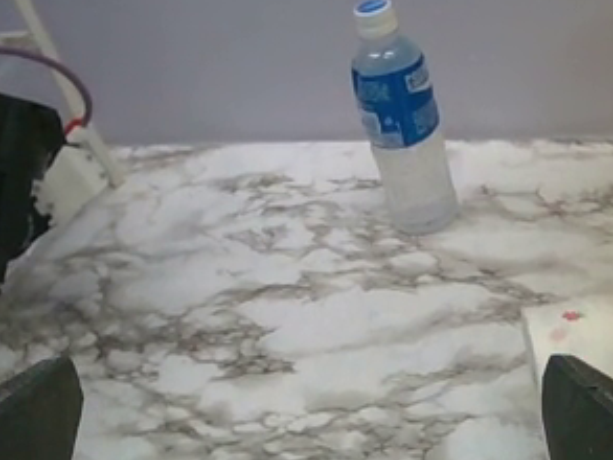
- the spot at pixel (x=394, y=289) depth: 69.4 centimetres
- distance camera to the spot at pixel (x=434, y=438): 56.3 centimetres
- the spot at pixel (x=434, y=438) to the spot at pixel (x=394, y=289) straight line: 16.2 centimetres
- Euclidean distance the spot at pixel (x=490, y=151) to the spot at pixel (x=490, y=291): 20.4 centimetres
- the spot at pixel (x=490, y=151) z distance from camera: 81.7 centimetres
- depth reading for the spot at pixel (x=53, y=182): 72.8 centimetres
